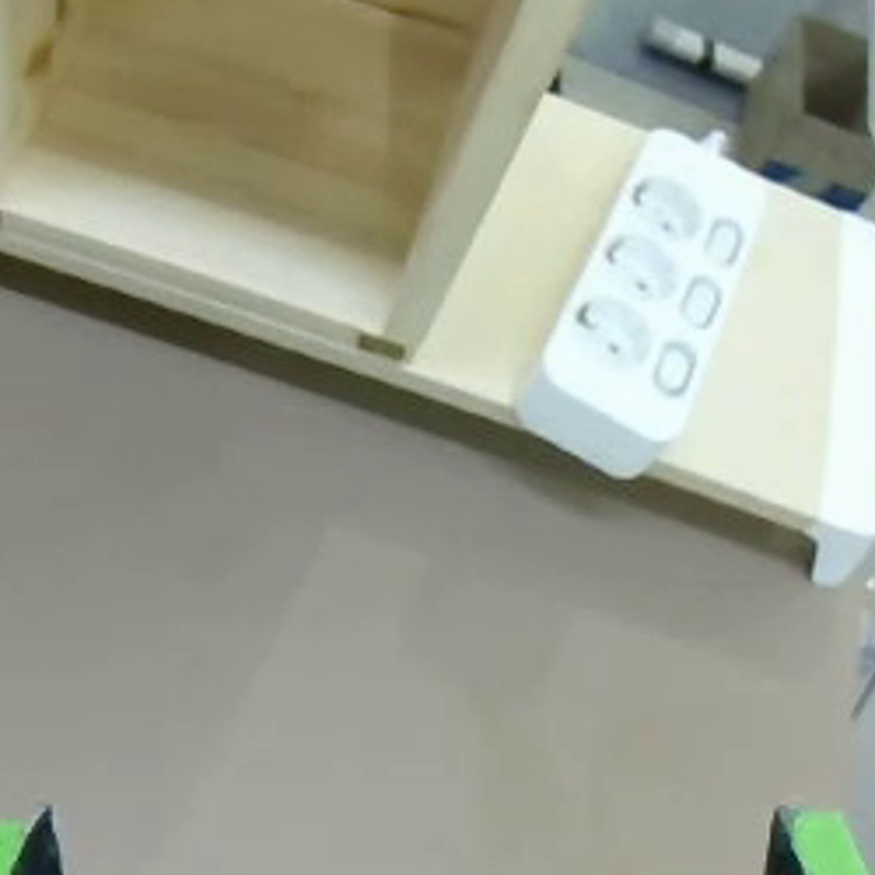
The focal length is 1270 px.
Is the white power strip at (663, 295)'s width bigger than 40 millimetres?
yes
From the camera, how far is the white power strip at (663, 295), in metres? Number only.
0.560
